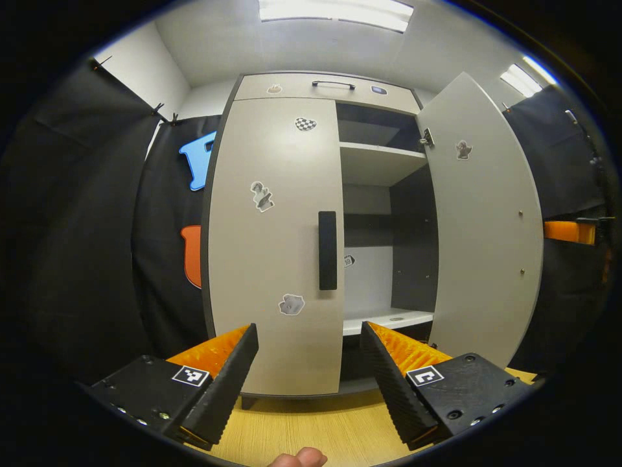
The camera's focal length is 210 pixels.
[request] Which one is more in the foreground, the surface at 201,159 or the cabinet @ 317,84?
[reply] The cabinet @ 317,84
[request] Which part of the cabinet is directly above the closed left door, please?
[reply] The drawer with a handle.
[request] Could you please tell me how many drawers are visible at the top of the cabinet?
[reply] There is one drawer at the top of the cabinet.
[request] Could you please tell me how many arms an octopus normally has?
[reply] An octopus normally has eight arms.
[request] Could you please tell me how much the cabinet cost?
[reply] I can't tell from the photo.
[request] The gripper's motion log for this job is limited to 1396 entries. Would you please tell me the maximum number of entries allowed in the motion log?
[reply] The motion log is limited to 1396 entries.
